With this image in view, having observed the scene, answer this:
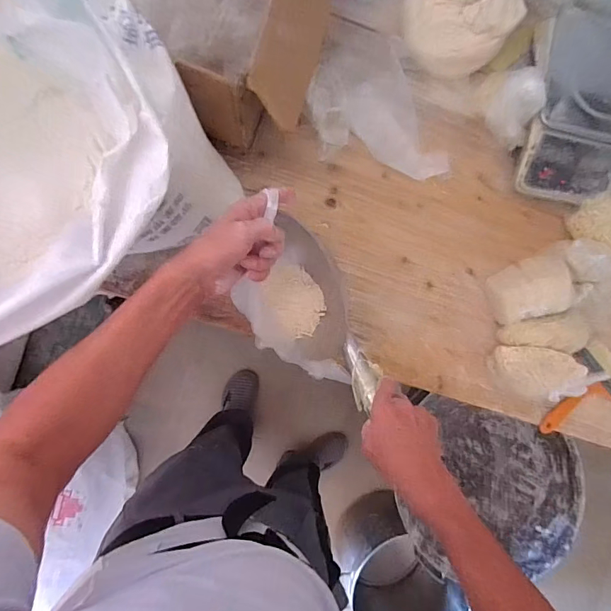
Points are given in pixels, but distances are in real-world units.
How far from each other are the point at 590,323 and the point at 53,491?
88.8cm

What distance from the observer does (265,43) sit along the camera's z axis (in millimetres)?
596

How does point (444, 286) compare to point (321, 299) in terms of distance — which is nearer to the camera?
point (321, 299)

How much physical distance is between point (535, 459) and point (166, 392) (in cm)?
118.6

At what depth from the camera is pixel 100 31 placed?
0.40 metres

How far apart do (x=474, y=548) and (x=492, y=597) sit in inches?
1.76

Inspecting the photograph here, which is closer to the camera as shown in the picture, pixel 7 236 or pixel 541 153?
pixel 7 236

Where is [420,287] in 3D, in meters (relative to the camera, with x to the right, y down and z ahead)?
(0.228, -0.033, 0.793)

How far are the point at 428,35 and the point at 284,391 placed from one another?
3.677ft

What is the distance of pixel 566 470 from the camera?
103.7cm

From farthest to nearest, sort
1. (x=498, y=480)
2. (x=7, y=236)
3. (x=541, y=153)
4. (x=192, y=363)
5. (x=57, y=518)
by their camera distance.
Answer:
(x=192, y=363) > (x=498, y=480) > (x=57, y=518) > (x=541, y=153) > (x=7, y=236)

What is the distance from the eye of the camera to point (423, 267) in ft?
2.62

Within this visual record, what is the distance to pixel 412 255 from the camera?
0.80 metres

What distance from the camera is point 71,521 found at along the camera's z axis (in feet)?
3.08

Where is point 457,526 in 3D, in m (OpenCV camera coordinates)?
(0.158, 0.229, 0.402)

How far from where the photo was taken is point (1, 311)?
0.39 meters

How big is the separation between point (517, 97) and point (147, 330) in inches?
28.77

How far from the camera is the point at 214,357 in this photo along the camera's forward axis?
4.916ft

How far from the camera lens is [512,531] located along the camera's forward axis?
104.3 cm

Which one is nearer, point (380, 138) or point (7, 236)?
point (7, 236)

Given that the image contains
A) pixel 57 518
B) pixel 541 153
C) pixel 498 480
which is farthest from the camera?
pixel 498 480

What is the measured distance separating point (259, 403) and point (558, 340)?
103.3cm

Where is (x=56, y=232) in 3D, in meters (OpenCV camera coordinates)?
(-0.261, -0.075, 0.450)
